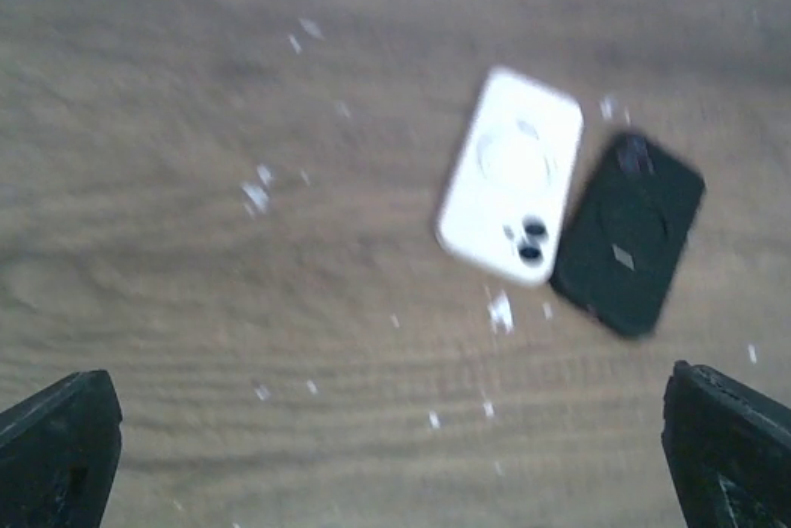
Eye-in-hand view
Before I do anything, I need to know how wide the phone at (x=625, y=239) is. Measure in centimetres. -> 7.8 centimetres
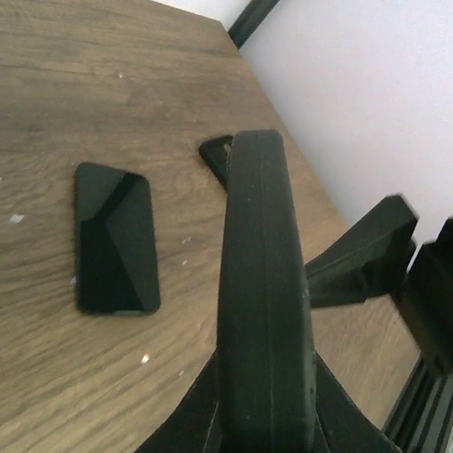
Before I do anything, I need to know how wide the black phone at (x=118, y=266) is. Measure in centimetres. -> 7.0 centimetres
